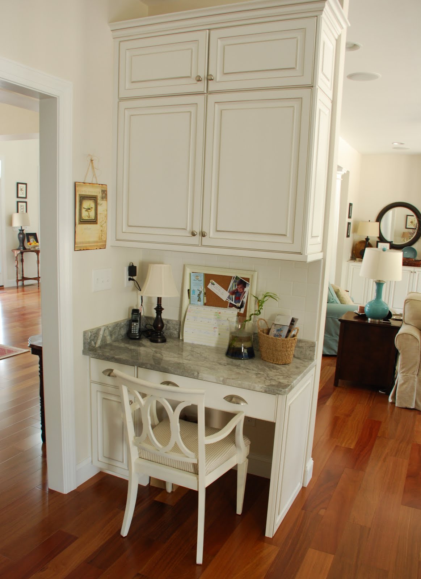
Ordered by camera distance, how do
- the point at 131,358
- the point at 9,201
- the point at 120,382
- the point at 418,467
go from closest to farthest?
the point at 120,382, the point at 131,358, the point at 418,467, the point at 9,201

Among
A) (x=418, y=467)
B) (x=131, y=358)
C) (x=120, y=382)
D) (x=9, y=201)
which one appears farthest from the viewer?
(x=9, y=201)

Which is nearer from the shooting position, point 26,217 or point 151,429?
point 151,429

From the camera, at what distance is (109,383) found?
2625 mm

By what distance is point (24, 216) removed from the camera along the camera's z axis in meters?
8.68

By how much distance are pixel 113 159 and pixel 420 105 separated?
3785mm

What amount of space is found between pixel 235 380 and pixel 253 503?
0.83m

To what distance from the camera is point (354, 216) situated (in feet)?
28.6

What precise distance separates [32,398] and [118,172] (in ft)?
7.03

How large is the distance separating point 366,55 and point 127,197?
2.30 metres

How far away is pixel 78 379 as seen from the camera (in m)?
2.62

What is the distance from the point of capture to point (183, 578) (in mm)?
2027

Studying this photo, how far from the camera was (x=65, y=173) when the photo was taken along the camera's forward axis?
2.34 meters

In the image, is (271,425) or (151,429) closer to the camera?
(151,429)

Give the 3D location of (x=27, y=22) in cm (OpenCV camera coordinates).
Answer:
(-81, -118, 205)

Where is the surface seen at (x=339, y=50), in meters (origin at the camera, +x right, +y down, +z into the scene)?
(0.68, -1.27, 2.46)

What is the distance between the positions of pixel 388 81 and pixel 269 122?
8.38 ft

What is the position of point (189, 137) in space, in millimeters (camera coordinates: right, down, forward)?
(-112, -809, 2471)

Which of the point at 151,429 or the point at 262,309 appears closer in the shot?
the point at 151,429

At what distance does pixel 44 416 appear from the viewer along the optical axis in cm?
304

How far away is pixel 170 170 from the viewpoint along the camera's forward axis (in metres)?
2.54

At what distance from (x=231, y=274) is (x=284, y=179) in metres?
0.71

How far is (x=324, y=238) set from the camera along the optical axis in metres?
2.58
